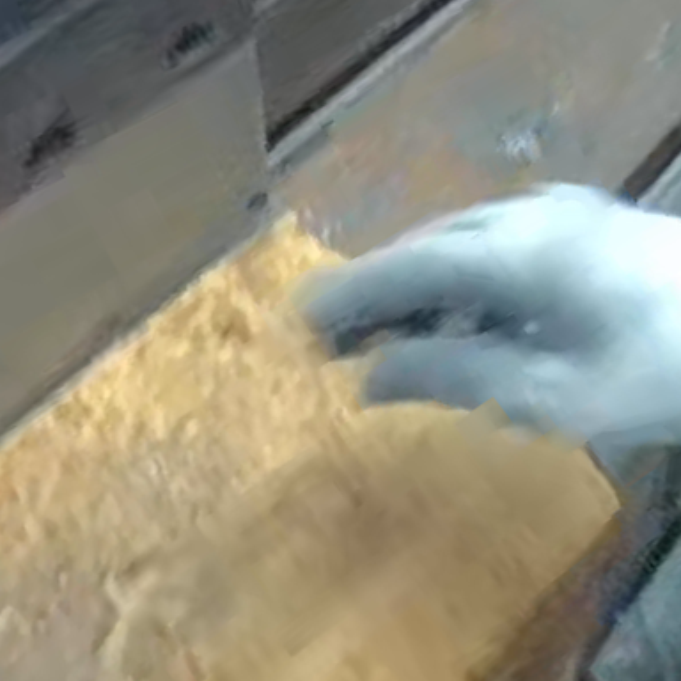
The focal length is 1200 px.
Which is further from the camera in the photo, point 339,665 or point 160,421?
point 160,421

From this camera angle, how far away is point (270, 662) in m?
0.401

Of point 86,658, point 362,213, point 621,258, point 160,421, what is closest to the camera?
point 621,258

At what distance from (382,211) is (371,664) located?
0.629 ft

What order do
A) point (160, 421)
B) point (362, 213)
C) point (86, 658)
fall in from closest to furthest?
point (86, 658) < point (160, 421) < point (362, 213)

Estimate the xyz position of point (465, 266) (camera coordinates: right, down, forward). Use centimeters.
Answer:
(3.3, -1.9, 31.3)

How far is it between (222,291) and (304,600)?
12.7cm

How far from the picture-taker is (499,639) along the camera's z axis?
42.0 centimetres

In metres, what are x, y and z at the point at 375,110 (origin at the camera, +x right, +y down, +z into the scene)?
(0.016, -0.105, 0.542)

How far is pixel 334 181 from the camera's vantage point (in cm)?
51.8

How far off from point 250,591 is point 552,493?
0.111 metres

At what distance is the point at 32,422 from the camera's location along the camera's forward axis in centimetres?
44.5

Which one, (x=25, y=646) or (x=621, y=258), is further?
(x=25, y=646)

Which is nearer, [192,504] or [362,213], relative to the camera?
[192,504]

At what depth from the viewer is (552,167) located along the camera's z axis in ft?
1.773

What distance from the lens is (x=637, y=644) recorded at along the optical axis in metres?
1.196

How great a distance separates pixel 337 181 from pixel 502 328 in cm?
22.1

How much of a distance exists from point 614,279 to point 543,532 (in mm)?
148

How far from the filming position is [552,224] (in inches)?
12.38

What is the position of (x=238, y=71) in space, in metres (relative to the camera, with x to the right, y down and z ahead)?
(-0.037, -0.098, 0.435)

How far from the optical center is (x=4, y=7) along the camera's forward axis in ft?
1.140

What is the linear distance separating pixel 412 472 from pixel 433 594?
0.139 ft

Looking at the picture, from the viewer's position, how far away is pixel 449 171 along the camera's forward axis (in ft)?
1.743
